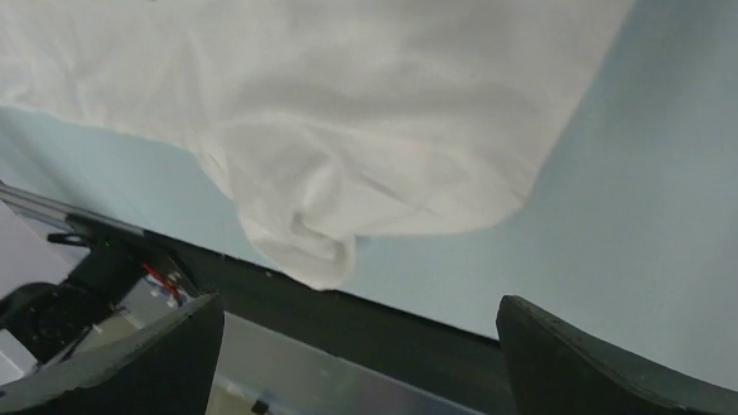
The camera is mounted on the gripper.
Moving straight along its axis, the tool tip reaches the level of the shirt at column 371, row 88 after 10.5 cm.
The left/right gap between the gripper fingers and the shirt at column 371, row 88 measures 0.4 cm right.
